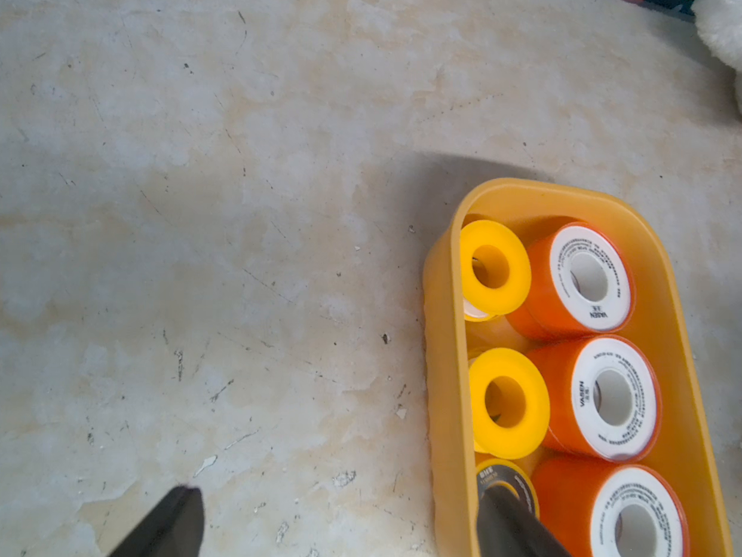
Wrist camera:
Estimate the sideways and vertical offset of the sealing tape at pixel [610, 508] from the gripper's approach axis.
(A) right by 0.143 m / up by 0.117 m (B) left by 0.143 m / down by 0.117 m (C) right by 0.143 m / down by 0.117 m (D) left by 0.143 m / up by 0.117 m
C
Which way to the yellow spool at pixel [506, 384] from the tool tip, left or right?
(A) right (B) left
A
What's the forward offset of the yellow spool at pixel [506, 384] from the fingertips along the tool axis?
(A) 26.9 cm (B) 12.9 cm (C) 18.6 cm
B
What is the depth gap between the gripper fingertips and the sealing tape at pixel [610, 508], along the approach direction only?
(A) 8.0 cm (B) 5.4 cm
A
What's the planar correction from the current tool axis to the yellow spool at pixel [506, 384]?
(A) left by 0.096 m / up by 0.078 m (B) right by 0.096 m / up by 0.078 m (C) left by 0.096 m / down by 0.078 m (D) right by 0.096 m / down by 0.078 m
D
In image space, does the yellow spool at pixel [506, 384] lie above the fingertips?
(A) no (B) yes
B
